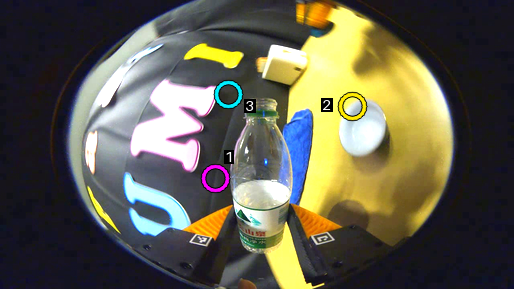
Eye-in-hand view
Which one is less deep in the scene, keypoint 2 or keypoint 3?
keypoint 2
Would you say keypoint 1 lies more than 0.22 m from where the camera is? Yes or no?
Yes.
